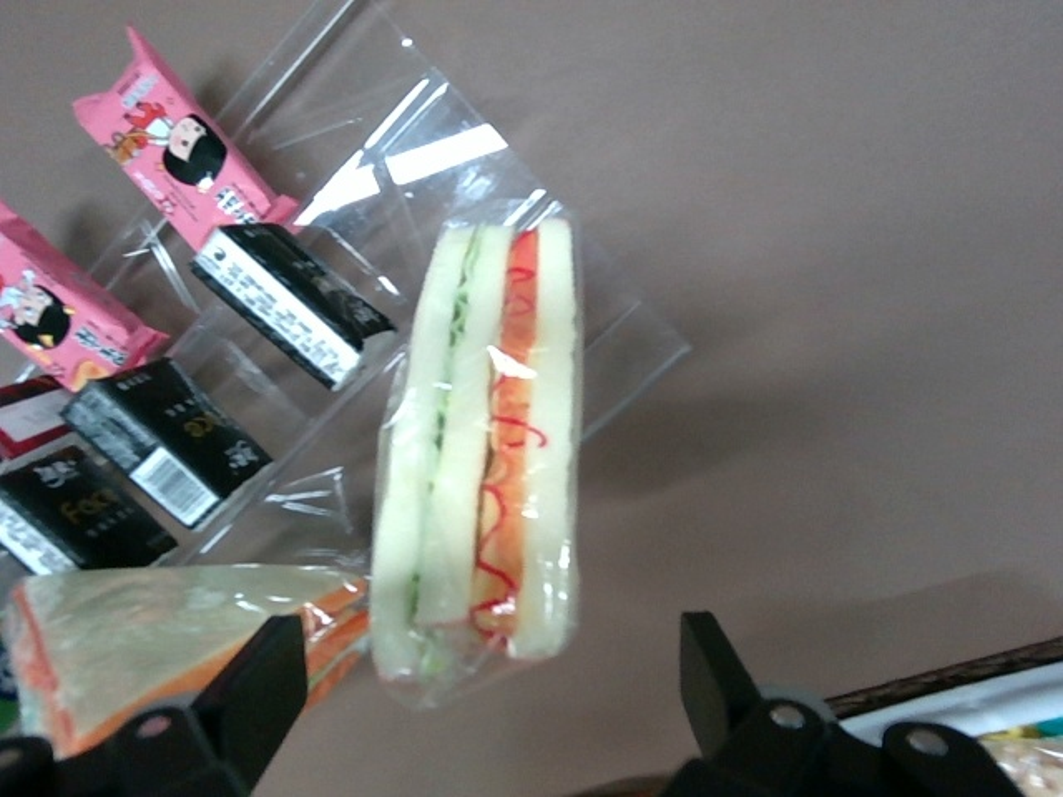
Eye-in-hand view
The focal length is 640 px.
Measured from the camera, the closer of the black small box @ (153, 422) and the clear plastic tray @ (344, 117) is the black small box.
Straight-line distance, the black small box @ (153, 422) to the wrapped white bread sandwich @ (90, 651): 0.095 metres.
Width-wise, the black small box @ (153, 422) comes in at 0.069 metres.
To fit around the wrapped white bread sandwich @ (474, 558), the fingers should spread 0.055 metres.
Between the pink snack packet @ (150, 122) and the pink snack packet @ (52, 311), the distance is 0.115 metres.
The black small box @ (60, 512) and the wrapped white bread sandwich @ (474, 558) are 0.239 metres apart.
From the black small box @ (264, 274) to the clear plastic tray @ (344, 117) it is 0.164 metres.
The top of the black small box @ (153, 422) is 0.143 metres above the table.
